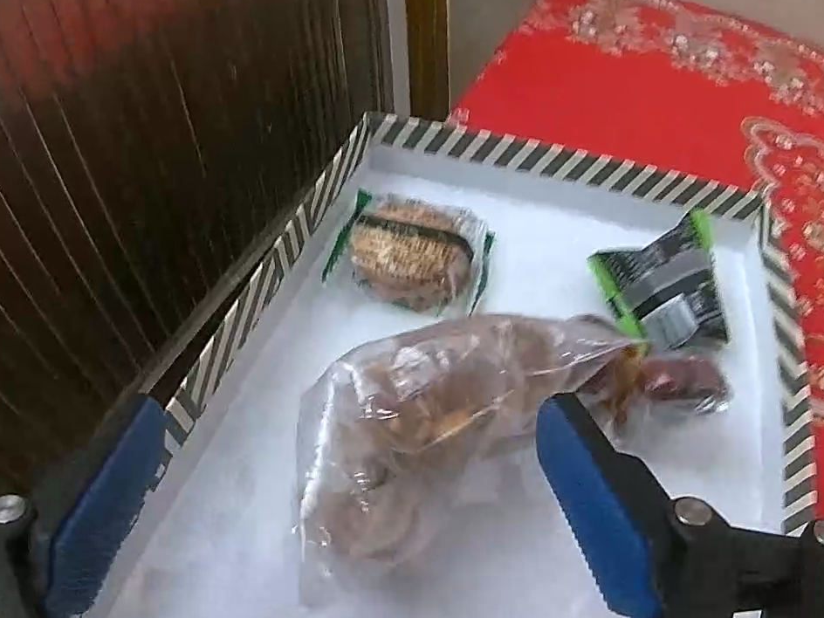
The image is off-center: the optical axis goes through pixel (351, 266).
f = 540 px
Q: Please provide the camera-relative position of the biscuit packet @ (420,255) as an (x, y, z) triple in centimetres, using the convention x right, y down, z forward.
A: 3.1, -0.1, 22.3
